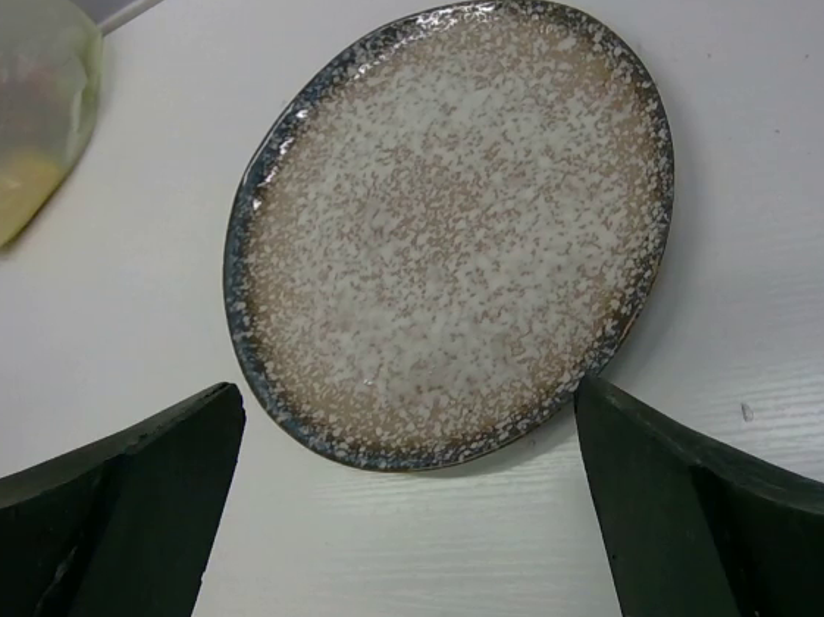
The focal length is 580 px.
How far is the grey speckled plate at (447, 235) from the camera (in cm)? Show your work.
Actual size: about 26.7 cm
Edge pixels: (269, 410), (629, 50)
Size in the image = sqrt((629 - 269)^2 + (410 - 50)^2) = 509 px
Depth = focal length * actual size / size in the image = 580 * 26.7 / 509 = 30.4 cm
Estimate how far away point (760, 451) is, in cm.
22.5
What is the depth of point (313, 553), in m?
0.307
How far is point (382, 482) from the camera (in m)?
0.299
